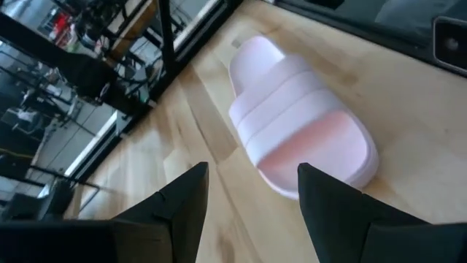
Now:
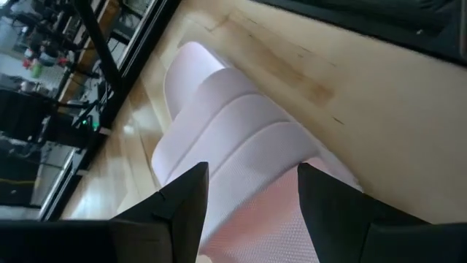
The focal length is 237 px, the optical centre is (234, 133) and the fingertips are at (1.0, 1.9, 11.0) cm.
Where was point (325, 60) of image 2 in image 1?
[353, 58]
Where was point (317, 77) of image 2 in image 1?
[347, 68]
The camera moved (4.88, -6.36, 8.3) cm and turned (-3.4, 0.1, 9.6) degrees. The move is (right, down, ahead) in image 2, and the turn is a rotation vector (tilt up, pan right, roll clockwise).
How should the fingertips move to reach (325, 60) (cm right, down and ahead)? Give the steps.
Match in image 1: (353, 58)
Lens distortion: small
Corrected for the turn = (353, 58) rotated by (3.4, -0.1, -9.6) degrees = (340, 23)
Disparity in y = 23 - 60 = -37 px
Pixels from centre = 23 - 133 = -110 px
Depth = (focal length · move down - pixels from centre · move ahead) / disparity = (237 · (-6.36) - (-110) · 8.3) / (-37) = (-1507.32 - (-913)) / (-37) = -594.32 / (-37) = 16.1 cm
Right of the camera = (x - centre x) · depth / focal length = (325 - 234) · 16.1 / 237 = 6.2 cm
Down from the camera = (y - centre y) · depth / focal length = (60 - 133) · 16.1 / 237 = -5.0 cm
From the fingertips = (right, down, depth) - fingertips = (6.2, -5.0, 16.1) - (1.0, 1.9, 11.0) = (5.2, -6.9, 5.1) cm
Between the fingers? no
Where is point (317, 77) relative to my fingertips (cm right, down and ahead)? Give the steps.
Match in image 1: (347, 68)
Lens distortion: small
Corrected for the turn = (347, 68) rotated by (3.4, -0.1, -9.6) degrees = (335, 34)
Disparity in y = 34 - 77 = -43 px
Pixels from centre = 34 - 133 = -99 px
Depth = (focal length · move down - pixels from centre · move ahead) / disparity = (237 · (-6.36) - (-99) · 8.3) / (-43) = (-1507.32 - (-821.7)) / (-43) = -685.62 / (-43) = 15.9 cm
Right of the camera = (x - centre x) · depth / focal length = (317 - 234) · 15.9 / 237 = 5.6 cm
Down from the camera = (y - centre y) · depth / focal length = (77 - 133) · 15.9 / 237 = -3.8 cm
From the fingertips = (right, down, depth) - fingertips = (5.6, -3.8, 15.9) - (1.0, 1.9, 11.0) = (4.6, -5.7, 4.9) cm
Between the fingers? no
